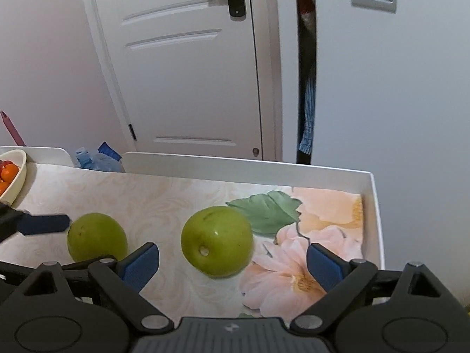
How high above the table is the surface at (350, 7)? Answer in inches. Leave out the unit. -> 6.5
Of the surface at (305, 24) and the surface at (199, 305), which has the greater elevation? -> surface at (305, 24)
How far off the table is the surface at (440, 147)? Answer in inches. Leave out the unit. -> 0.9
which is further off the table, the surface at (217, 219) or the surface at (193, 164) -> surface at (217, 219)
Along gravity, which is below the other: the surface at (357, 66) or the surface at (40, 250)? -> surface at (40, 250)
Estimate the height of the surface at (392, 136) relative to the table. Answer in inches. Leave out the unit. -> 1.1
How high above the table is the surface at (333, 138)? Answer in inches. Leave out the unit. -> 0.6
